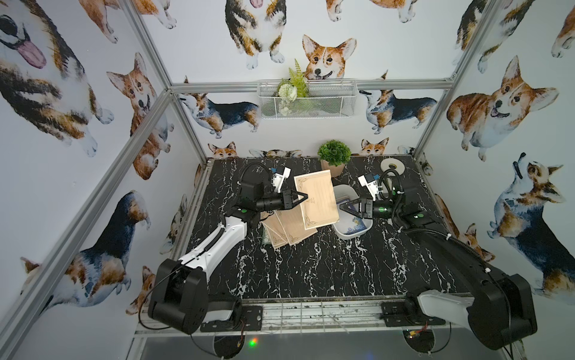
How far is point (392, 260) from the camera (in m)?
0.879
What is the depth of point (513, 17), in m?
0.704
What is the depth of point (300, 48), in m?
0.852
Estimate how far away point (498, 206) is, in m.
0.774
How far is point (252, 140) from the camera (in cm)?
116.0
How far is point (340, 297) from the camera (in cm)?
80.5
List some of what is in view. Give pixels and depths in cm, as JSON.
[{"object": "artificial fern and flower", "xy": [290, 89], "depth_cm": 83.1}]
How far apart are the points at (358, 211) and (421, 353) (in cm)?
48.5
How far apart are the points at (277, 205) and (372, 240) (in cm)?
47.2
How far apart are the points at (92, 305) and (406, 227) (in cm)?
85.2
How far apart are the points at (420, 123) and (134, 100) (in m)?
1.217
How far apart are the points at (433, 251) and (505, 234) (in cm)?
41.2
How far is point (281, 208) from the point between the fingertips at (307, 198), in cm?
10.5
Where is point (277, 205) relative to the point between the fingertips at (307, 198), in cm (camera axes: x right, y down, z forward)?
-9.5, 1.5, -6.5
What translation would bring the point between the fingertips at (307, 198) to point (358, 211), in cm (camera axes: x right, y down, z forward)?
15.4, 3.1, -8.7
